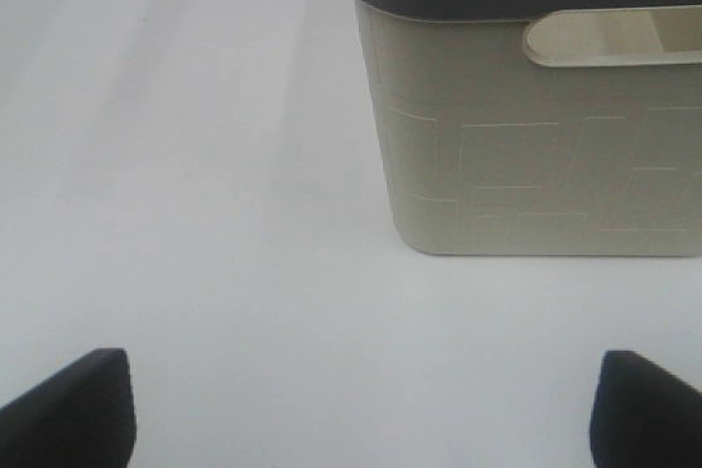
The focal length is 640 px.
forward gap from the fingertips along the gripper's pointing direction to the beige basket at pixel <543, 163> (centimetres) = 16.0
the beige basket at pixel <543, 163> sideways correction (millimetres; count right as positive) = 79
